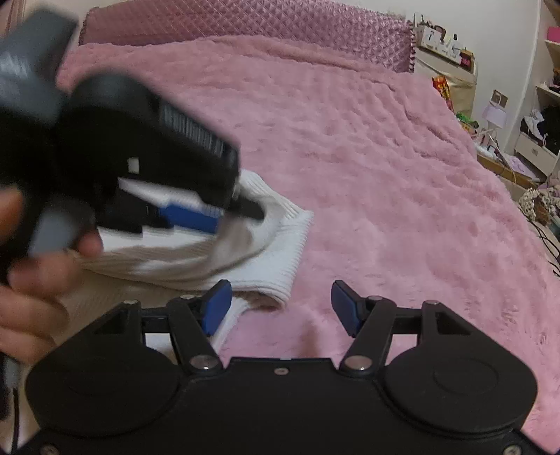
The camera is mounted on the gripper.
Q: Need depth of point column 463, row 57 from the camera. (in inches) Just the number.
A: 41.1
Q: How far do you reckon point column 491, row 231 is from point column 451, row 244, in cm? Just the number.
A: 12.5
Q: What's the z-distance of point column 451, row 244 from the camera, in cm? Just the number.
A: 29.5
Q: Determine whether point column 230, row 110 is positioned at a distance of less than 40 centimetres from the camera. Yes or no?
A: no
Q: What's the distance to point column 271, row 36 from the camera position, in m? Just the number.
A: 1.072
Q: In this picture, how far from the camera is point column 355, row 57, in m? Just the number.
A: 1.085
